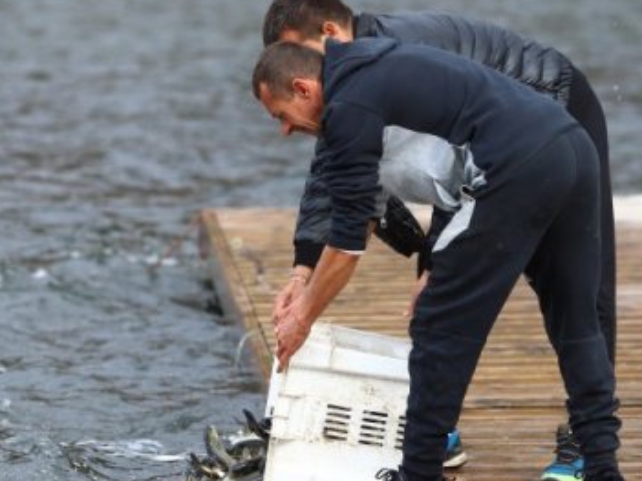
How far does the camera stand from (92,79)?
56708 millimetres

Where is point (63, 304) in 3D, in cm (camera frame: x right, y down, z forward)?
(-171, 42, 2485)

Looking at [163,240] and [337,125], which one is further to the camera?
[163,240]

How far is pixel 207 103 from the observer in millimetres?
50676

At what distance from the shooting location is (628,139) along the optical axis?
43.9m

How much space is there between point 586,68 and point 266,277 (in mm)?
37056

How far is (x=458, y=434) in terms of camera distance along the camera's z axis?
46.6 ft

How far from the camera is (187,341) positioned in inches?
895

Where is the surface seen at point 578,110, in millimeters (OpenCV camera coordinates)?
(906, -456, 13211)

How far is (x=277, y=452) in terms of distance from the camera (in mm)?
12696

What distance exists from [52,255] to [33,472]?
11.5 metres

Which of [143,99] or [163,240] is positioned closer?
[163,240]

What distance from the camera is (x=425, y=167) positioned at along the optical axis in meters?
11.9

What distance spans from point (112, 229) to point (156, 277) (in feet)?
12.8

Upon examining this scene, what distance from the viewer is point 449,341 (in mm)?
11905

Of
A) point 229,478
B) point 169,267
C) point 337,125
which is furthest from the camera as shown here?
point 169,267

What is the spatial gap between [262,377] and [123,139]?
24491 millimetres

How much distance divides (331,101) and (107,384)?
922cm

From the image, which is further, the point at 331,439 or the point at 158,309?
the point at 158,309

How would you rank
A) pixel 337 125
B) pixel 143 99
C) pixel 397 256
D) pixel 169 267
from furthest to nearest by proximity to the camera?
pixel 143 99
pixel 169 267
pixel 397 256
pixel 337 125

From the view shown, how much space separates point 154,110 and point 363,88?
3750 centimetres

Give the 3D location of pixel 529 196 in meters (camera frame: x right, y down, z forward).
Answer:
(0.64, -0.14, 11.61)

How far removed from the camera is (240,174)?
127ft
